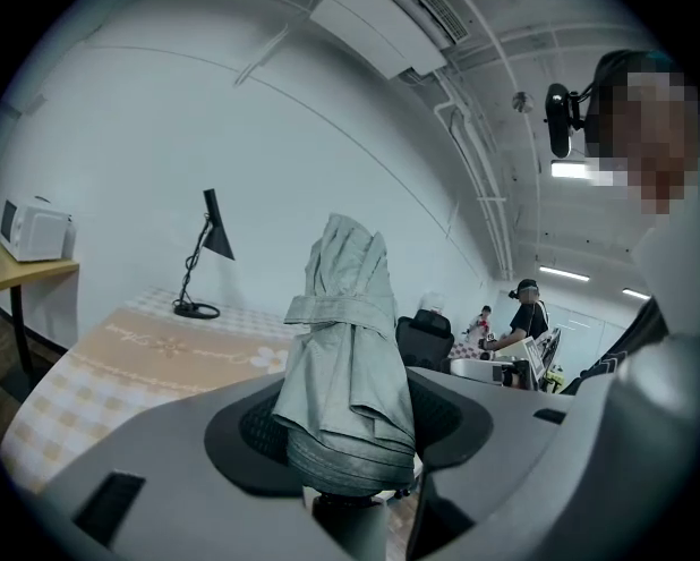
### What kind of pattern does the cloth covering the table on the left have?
Beige and white checks with flowers

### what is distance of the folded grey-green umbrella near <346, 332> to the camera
0.09 m

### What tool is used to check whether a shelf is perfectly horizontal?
A spirit level

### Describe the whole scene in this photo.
A wide fisheye view shows a folded grey-green umbrella held upright in front of the camera, inside a white-walled room. To the left are a table with a checked cloth and a black lamp, and a microwave on another table. People and equipment can be seen on the right, under ceiling lights and exposed pipes.

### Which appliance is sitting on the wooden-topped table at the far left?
A white microwave

